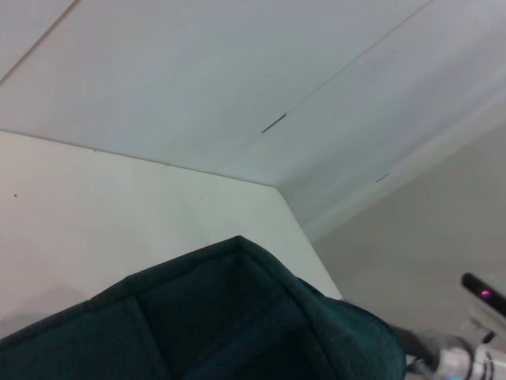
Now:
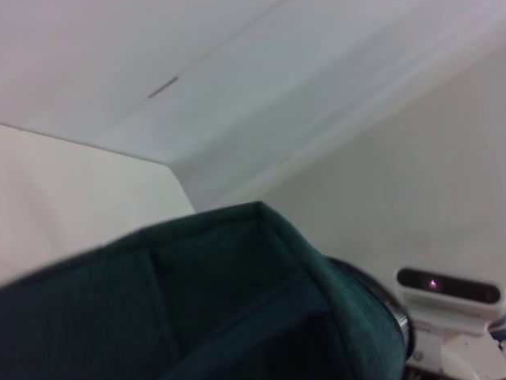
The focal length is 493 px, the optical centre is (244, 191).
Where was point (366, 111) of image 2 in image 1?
[464, 125]
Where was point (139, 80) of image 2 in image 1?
[255, 120]
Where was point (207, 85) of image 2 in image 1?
[310, 118]
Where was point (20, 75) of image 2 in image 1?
[172, 126]
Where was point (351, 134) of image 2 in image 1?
[451, 148]
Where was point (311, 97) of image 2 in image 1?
[405, 118]
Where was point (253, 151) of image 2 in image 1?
[352, 170]
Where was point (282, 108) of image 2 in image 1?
[378, 130]
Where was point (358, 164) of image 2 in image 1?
[460, 177]
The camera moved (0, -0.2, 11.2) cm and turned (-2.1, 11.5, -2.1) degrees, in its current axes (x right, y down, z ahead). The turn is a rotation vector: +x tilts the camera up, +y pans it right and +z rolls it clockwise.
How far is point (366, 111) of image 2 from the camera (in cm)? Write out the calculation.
Same point in image 1: (464, 125)
Lens distortion: small
Without the rotation = (464, 125) rotated by (2.1, -11.5, 2.1) degrees = (357, 117)
Parallax in x = 357 − 366 = -9 px, too small to triangulate
Depth by eye ≈ 115.3 cm
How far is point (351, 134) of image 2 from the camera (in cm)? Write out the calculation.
Same point in image 1: (451, 148)
Lens distortion: small
Without the rotation = (451, 148) rotated by (2.1, -11.5, 2.1) degrees = (344, 138)
Parallax in x = 344 − 351 = -7 px, too small to triangulate
Depth by eye ≈ 130.9 cm
